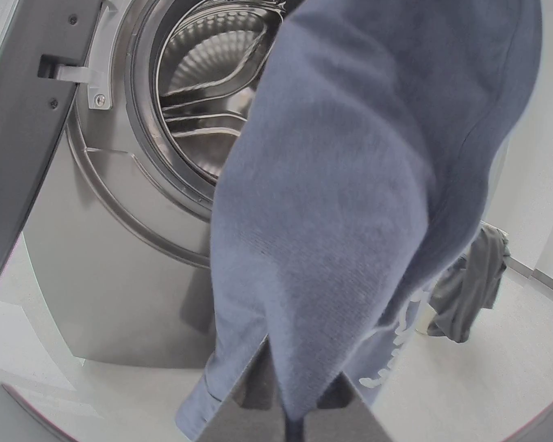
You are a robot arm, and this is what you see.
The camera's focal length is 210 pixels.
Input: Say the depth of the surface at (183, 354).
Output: 11.3 in
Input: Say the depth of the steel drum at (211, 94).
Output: 16.0 in
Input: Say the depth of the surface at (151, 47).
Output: 5.6 in
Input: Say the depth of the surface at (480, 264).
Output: 13.9 in
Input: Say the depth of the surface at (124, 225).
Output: 7.7 in
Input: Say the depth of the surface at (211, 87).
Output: 15.8 in
